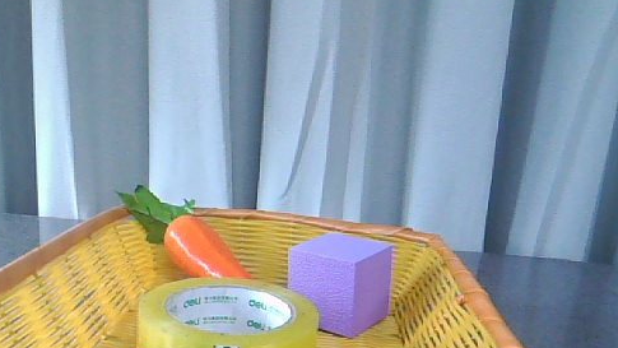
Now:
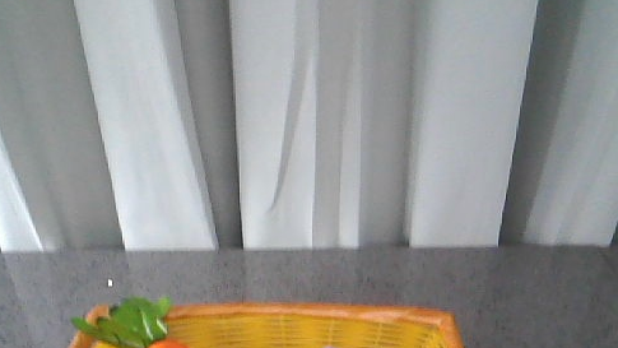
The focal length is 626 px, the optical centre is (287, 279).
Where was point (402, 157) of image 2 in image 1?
[400, 161]
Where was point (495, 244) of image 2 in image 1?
[480, 250]
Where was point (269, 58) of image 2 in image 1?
[298, 51]
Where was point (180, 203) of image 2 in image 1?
[206, 180]
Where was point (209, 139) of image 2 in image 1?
[239, 126]
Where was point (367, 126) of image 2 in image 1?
[373, 125]
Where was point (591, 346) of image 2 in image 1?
[565, 302]
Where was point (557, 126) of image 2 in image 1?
[531, 141]
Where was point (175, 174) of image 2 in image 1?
[206, 150]
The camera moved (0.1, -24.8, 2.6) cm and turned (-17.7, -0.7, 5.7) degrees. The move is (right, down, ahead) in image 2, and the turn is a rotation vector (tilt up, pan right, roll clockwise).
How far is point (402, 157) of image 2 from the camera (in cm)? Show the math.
Same point in image 1: (400, 161)
Lens distortion: small
Without the rotation = (400, 161) rotated by (17.7, 0.7, -5.7) degrees = (398, -73)
Disparity in y = -73 − 157 = -230 px
Pixels from centre = -73 − 279 = -352 px
Depth = (focal length × move down − pixels from centre × move ahead) ÷ disparity = (626 × (-24.8) − (-352) × 2.6) ÷ (-230) = (-15524.8 − (-915.2)) ÷ (-230) = -14609.6 ÷ (-230) = 63.5 cm
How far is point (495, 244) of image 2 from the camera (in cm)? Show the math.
Same point in image 1: (480, 250)
Lens distortion: small
Without the rotation = (480, 250) rotated by (17.7, 0.7, -5.7) degrees = (488, 25)
Disparity in y = 25 − 244 = -219 px
Pixels from centre = 25 − 279 = -254 px
Depth = (focal length × move down − pixels from centre × move ahead) ÷ disparity = (626 × (-24.8) − (-254) × 2.6) ÷ (-219) = (-15524.8 − (-660.4)) ÷ (-219) = -14864.4 ÷ (-219) = 67.9 cm
